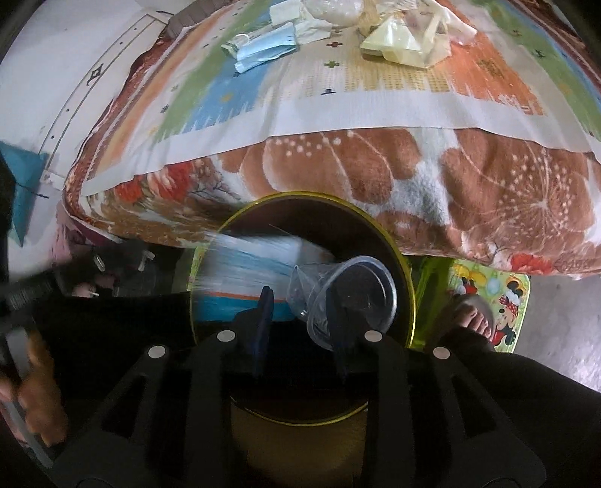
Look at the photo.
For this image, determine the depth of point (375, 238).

20.1 cm.

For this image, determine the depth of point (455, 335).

26.9 cm.

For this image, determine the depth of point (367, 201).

21.1 cm.

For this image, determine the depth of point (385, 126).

16.6 cm.

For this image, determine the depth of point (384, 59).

17.9 cm.

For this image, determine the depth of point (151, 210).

36.6 cm.

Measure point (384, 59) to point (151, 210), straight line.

They're about 43.4 cm apart.

